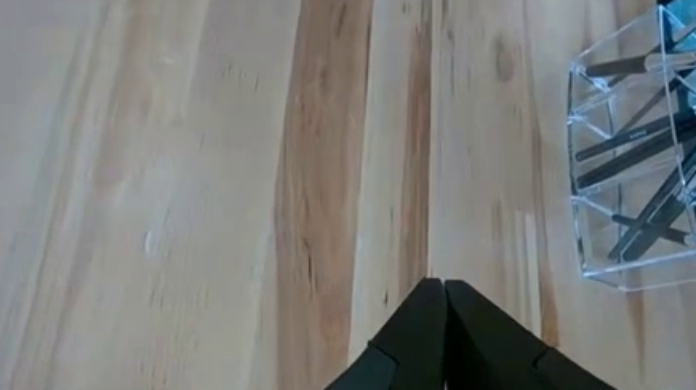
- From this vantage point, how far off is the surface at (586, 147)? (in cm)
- 37.9 centimetres
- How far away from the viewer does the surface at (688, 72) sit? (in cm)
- 30.6 centimetres
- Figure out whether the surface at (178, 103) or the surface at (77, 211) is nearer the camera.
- the surface at (77, 211)
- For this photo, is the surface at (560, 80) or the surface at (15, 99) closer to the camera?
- the surface at (15, 99)
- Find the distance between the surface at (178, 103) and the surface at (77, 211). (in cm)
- 6.2 centimetres
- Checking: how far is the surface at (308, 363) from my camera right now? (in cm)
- 22.4 centimetres
